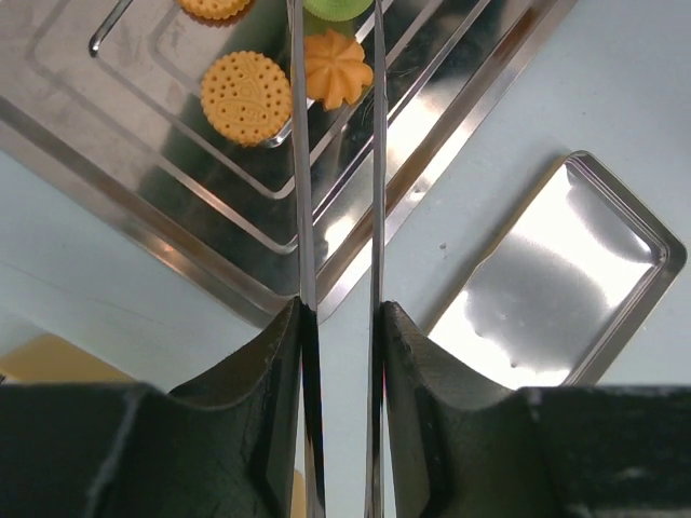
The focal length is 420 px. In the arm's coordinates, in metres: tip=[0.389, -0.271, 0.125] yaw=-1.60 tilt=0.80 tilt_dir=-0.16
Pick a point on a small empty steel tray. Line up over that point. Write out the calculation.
Small empty steel tray: at (563, 270)
Going straight down, the gripper lands at: (323, 276)
Offset right in the image ≈ 0.160 m
Offset up in the image ≈ 0.001 m
Image right, in the arm's axes = (cos(yaw), sin(yaw)) = (cos(-1.60), sin(-1.60)) = (-0.029, -1.000)
Image up, in the arm's axes = (-sin(yaw), cos(yaw)) = (1.000, -0.029)
Move = offset right * image right + offset up * image up = 0.160 * (-0.029, -1.000) + 0.001 * (1.000, -0.029) = (-0.004, -0.160) m
Target = tip + move = (0.389, -0.271) + (-0.004, -0.160) = (0.385, -0.431) m
Distance to move = sqrt((-0.004)^2 + (-0.160)^2) = 0.160 m
Lined up before moving (within 0.02 m)? 0.160 >= 0.02, so no
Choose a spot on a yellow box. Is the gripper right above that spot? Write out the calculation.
Yellow box: at (44, 356)
Going straight down, the gripper lands at: (323, 276)
Offset right in the image ≈ -0.150 m
Offset up in the image ≈ -0.036 m
Image right, in the arm's axes = (cos(yaw), sin(yaw)) = (cos(-1.60), sin(-1.60)) = (-0.029, -1.000)
Image up, in the arm's axes = (-sin(yaw), cos(yaw)) = (1.000, -0.029)
Move = offset right * image right + offset up * image up = -0.150 * (-0.029, -1.000) + (-0.036) * (1.000, -0.029) = (-0.032, 0.151) m
Target = tip + move = (0.389, -0.271) + (-0.032, 0.151) = (0.357, -0.120) m
Distance to move = sqrt((-0.032)^2 + 0.151^2) = 0.154 m
Lined up (within 0.02 m)? 0.154 >= 0.02, so no
